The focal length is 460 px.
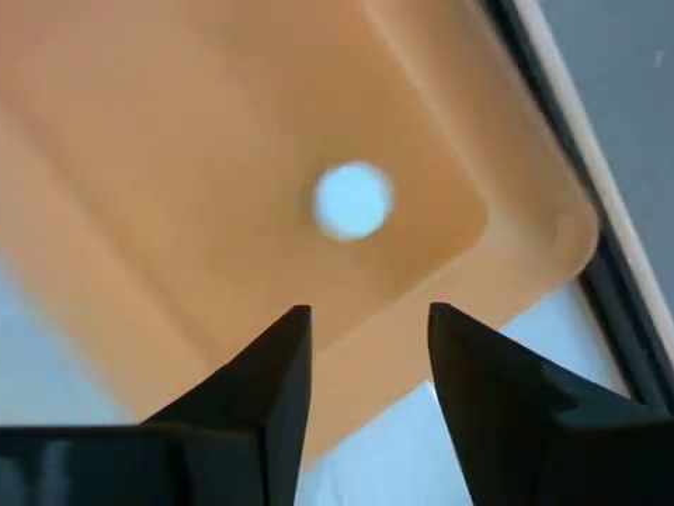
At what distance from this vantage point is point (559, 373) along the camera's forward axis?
0.237ft

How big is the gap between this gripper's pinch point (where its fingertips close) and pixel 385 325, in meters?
0.128

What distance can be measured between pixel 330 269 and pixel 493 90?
4.58 inches

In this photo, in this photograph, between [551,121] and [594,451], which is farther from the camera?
[551,121]

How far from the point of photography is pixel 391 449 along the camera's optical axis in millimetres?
246

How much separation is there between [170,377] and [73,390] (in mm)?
48

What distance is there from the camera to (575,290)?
0.796ft

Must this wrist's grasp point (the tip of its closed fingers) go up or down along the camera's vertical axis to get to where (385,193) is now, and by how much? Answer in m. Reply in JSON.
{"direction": "up", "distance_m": 0.047}

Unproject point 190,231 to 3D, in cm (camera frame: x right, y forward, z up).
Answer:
(-7.1, 22.0, 1.1)

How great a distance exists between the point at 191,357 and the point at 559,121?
0.212 meters

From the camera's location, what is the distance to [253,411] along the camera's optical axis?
0.202 feet

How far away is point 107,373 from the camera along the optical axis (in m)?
0.226

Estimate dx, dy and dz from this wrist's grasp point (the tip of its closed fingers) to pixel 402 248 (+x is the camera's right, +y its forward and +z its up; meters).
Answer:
(0.022, 0.122, 0.020)

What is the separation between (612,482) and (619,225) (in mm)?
220

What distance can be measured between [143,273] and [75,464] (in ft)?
0.654

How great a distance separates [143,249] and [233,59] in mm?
99

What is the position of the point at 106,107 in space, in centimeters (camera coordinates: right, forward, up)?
(-10.6, 20.9, 6.7)

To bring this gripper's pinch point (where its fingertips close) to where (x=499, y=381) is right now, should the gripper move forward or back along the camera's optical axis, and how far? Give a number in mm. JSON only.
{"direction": "back", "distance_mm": 34}

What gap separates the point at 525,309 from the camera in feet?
0.787

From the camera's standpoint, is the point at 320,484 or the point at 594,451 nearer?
the point at 594,451

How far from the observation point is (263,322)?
22.9 centimetres

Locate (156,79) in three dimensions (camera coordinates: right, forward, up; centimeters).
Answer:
(-8.3, 21.0, 8.0)

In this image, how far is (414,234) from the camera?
231mm

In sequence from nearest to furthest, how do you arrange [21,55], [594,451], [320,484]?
[594,451] < [21,55] < [320,484]

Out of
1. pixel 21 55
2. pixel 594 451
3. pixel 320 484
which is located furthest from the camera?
pixel 320 484

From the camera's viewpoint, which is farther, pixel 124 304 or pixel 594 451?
pixel 124 304

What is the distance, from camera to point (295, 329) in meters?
0.093
